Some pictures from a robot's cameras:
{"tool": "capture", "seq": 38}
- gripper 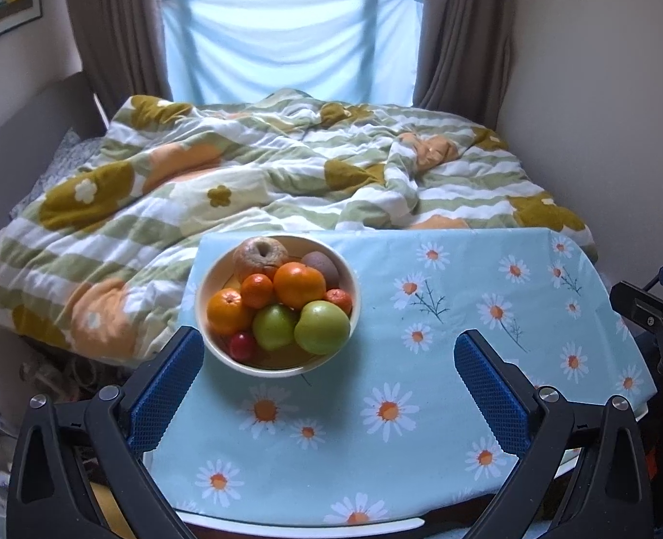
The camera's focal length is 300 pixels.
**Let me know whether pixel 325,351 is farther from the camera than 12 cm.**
Yep

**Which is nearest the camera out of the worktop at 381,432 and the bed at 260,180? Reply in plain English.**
Comparing how far the worktop at 381,432 and the bed at 260,180 are from the camera, the nearer is the worktop.

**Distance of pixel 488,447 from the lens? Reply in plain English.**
Along the camera's viewing axis, pixel 488,447 is 26.1 cm out.

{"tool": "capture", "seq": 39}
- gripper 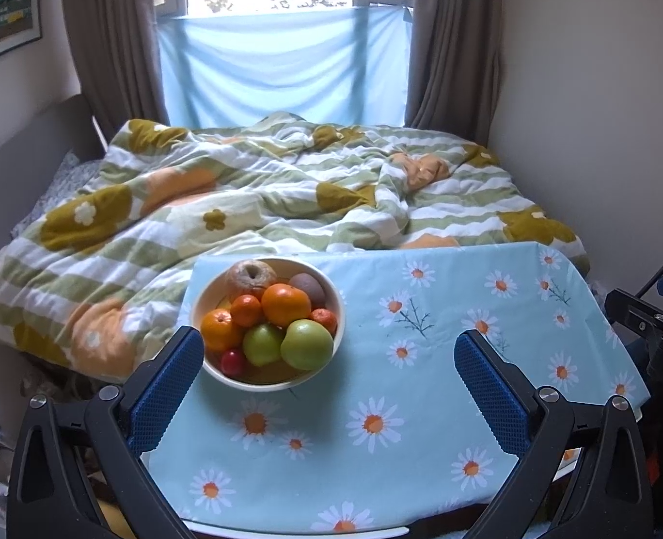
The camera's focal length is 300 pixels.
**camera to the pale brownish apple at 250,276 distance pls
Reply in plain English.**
The camera is separated from the pale brownish apple at 250,276 by 37.2 cm.

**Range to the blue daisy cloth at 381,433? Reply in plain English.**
Along the camera's viewing axis, the blue daisy cloth at 381,433 is 29.6 cm out.

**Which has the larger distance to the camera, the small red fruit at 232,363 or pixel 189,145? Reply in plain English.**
Seen from the camera, of the small red fruit at 232,363 and pixel 189,145 the further one is pixel 189,145.

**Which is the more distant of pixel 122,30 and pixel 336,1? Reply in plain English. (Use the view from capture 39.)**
Between pixel 336,1 and pixel 122,30, the one that lies farther from the camera is pixel 336,1.

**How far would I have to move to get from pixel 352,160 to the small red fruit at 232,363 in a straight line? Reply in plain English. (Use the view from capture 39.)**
distance from pixel 352,160 to the small red fruit at 232,363 is roughly 90.9 cm

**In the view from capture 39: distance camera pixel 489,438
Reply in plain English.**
Pixel 489,438 is at a depth of 27.9 cm.

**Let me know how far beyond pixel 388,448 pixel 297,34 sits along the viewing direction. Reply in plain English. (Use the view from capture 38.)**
The offset in depth of pixel 297,34 relative to pixel 388,448 is 84.0 cm.

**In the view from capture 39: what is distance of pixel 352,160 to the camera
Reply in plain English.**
The image puts pixel 352,160 at a depth of 104.4 cm.

